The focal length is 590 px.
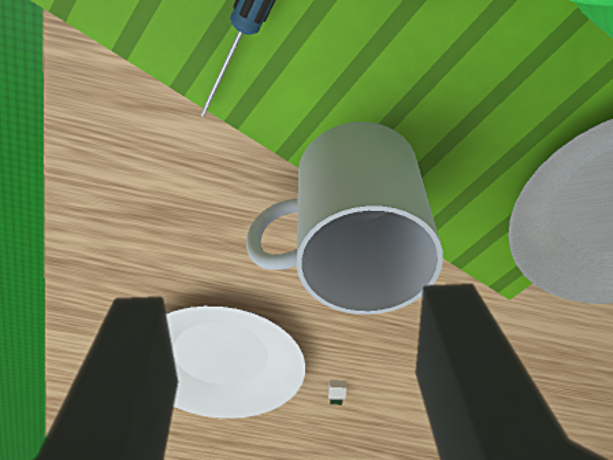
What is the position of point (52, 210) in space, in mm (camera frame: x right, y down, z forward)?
(-197, -15, 446)

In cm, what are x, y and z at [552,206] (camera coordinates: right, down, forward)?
(17.6, -1.8, 43.5)

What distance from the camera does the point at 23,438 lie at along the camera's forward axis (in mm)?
1921

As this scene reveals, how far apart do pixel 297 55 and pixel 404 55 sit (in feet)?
0.22

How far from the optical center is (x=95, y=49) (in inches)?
14.36

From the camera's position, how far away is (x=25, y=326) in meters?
1.58

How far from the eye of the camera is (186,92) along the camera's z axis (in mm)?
383

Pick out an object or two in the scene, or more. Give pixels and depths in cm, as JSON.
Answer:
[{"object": "mug", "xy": [361, 243], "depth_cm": 42.6}]

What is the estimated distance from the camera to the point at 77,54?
1.202ft

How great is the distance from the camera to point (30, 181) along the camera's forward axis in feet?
4.20

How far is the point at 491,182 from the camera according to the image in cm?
42.9

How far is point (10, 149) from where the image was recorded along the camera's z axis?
4.027ft
